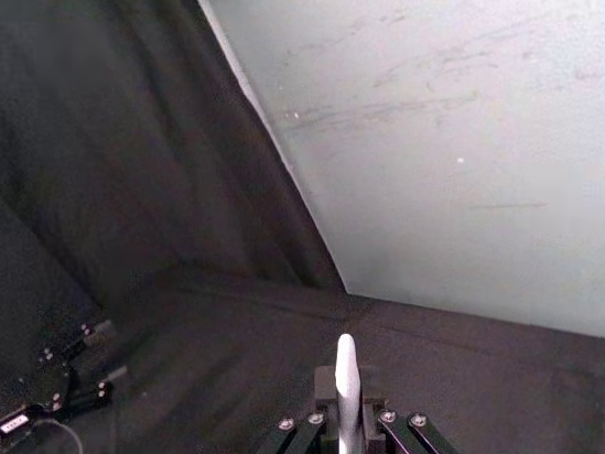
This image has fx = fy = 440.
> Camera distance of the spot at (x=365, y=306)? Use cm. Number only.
53
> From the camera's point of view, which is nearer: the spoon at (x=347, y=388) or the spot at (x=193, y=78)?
spoon at (x=347, y=388)
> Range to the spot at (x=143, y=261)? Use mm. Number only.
941
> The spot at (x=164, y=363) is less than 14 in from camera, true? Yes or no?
No
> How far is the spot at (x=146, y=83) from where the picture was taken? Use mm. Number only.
854
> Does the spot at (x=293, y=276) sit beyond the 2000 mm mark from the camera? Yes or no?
No
